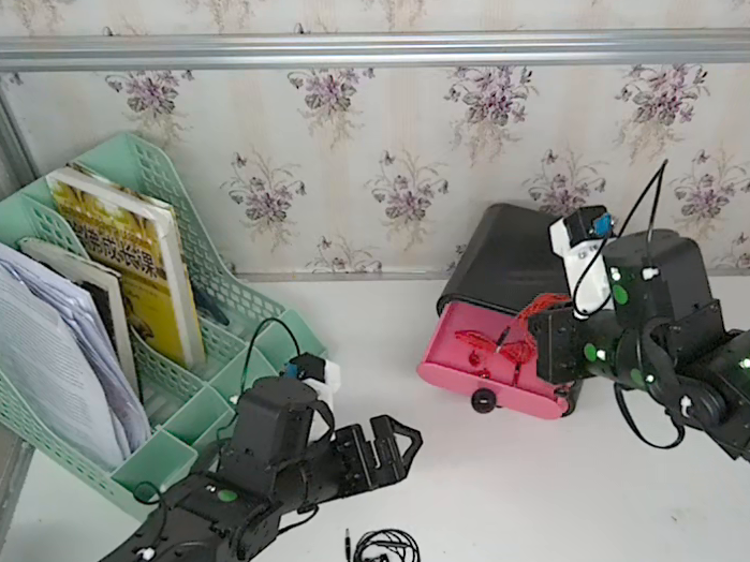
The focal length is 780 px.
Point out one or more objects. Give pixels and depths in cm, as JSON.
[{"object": "white paper stack", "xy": [43, 326], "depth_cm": 84.8}, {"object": "dark thin book", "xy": [100, 283], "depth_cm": 93.0}, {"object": "green plastic file organizer", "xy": [246, 354], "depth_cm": 102.7}, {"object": "yellow book", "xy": [135, 235], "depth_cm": 93.3}]
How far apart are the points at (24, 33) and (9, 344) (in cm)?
37.9
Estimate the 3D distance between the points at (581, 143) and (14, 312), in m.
0.760
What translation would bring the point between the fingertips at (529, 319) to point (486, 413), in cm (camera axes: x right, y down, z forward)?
-2.9, 10.4, 15.1
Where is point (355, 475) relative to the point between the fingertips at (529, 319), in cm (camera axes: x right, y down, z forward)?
-16.8, 15.0, -1.9
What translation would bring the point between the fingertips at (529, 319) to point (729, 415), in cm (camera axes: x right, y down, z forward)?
10.0, 7.4, -24.3
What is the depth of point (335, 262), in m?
1.252
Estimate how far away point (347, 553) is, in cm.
93.5
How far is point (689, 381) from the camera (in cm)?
53.7
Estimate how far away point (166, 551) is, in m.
0.556
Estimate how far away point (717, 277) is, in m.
1.269
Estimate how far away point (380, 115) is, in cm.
106.9
